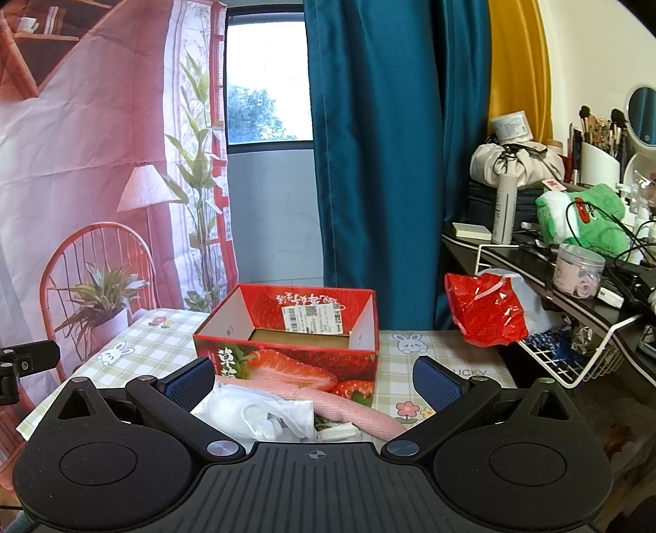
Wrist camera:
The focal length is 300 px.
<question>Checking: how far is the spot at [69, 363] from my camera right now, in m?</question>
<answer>In this image, the depth of the spot at [69, 363] is roughly 0.536 m.</answer>
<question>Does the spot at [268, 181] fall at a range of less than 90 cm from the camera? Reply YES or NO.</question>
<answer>NO</answer>
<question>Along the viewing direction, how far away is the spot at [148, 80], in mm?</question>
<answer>The spot at [148, 80] lies at roughly 643 mm from the camera.</answer>
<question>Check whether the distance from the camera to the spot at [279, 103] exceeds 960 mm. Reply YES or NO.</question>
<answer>YES</answer>
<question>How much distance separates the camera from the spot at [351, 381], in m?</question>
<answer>Measured from the camera, the spot at [351, 381] is 0.459 m away.</answer>
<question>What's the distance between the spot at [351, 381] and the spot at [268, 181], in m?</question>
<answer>The 3D distance between the spot at [351, 381] and the spot at [268, 181] comes to 1.900 m.</answer>
